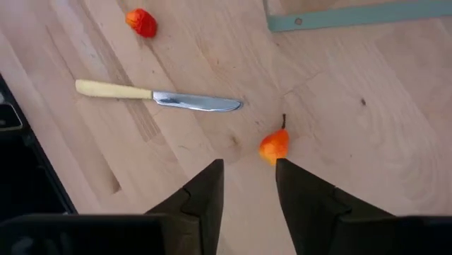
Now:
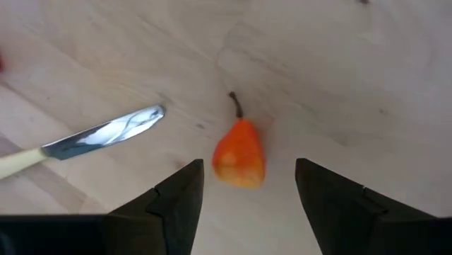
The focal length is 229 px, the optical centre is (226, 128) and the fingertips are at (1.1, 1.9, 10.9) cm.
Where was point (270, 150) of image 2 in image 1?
[291, 151]
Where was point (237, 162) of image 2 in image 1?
[273, 151]
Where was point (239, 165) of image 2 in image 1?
[276, 151]
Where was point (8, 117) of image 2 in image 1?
[137, 64]
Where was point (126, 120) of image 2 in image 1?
[214, 100]
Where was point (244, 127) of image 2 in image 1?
[283, 134]
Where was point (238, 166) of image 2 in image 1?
[273, 153]
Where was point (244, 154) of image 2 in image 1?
[280, 146]
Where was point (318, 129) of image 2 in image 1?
[318, 151]
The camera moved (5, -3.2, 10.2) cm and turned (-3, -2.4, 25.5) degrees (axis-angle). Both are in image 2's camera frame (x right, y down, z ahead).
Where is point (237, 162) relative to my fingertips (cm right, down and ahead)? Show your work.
Same point in image 1: (273, 151)
Lens distortion: small
With the camera's turn undone = (273, 151) rotated by (3, 2.4, -25.5) degrees = (285, 115)
Disparity in x = 285 − 237 = 48 px
Pixels from centre = 285 − 226 = 59 px
Depth = (focal length × move right − pixels from centre × move ahead) / disparity = (229 × 5 − 59 × 10.2) / 48 = (1145 − 601.8) / 48 = 543.2 / 48 = 11.3 cm
Right of the camera = (x − centre x) × depth / focal length = (237 − 226) × 11.3 / 229 = 0.5 cm
Down from the camera = (y − centre y) × depth / focal length = (162 − 128) × 11.3 / 229 = 1.7 cm
From the fingertips = (right, down, depth) − fingertips = (0.5, 1.7, 11.3) − (1.1, 1.9, 10.9) = (-0.6, -0.2, 0.4) cm
Between the fingers? yes
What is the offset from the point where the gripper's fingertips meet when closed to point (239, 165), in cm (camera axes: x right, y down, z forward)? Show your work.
Same point in image 1: (276, 151)
Lens distortion: small
With the camera's turn undone = (276, 151) rotated by (3, 2.4, -25.5) degrees = (288, 113)
Disparity in y = 113 − 165 = -52 px
Pixels from centre = 113 − 128 = -15 px
Depth = (focal length × move down − pixels from centre × move ahead) / disparity = (229 × (-3.2) − (-15) × 10.2) / (-52) = (-732.8 − (-153)) / (-52) = -579.8 / (-52) = 11.1 cm
Right of the camera = (x − centre x) × depth / focal length = (239 − 226) × 11.1 / 229 = 0.6 cm
Down from the camera = (y − centre y) × depth / focal length = (165 − 128) × 11.1 / 229 = 1.8 cm
From the fingertips = (right, down, depth) − fingertips = (0.6, 1.8, 11.1) − (1.1, 1.9, 10.9) = (-0.5, -0.1, 0.2) cm
Between the fingers? yes
